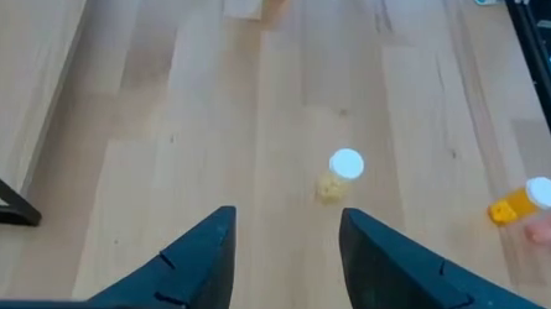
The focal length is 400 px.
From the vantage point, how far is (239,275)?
0.336 m

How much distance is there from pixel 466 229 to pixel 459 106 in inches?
5.67

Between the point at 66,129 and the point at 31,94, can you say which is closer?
the point at 31,94

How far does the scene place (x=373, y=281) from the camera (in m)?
0.084

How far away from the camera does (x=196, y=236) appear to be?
82 mm

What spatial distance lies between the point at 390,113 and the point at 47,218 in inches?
13.80

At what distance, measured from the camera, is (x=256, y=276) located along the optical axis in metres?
0.338

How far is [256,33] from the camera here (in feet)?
1.508

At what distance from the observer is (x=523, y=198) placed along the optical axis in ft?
1.197

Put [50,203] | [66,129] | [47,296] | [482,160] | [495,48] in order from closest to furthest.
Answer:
[47,296] → [50,203] → [66,129] → [482,160] → [495,48]

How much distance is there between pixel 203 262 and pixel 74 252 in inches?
11.76

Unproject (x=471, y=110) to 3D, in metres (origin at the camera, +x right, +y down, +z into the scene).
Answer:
(0.218, -0.049, 0.460)

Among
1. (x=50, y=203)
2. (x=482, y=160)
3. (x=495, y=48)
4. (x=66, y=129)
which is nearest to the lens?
(x=50, y=203)

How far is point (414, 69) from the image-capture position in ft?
1.553

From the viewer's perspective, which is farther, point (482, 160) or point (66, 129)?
point (482, 160)

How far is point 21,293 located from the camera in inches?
11.78

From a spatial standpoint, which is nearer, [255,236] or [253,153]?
[255,236]

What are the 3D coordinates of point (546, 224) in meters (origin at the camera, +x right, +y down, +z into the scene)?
(0.251, 0.065, 0.382)

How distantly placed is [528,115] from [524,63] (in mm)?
79

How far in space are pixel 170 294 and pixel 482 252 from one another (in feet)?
1.284

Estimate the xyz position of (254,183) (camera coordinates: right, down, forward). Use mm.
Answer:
(-20, 27, 376)

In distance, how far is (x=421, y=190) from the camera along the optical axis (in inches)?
15.85

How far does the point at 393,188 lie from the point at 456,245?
3.01 inches
